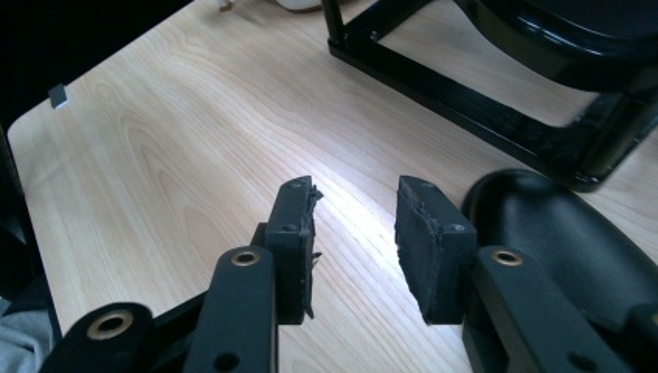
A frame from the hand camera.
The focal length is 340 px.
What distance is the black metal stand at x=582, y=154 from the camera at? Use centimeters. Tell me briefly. Its depth is about 20.9 cm.
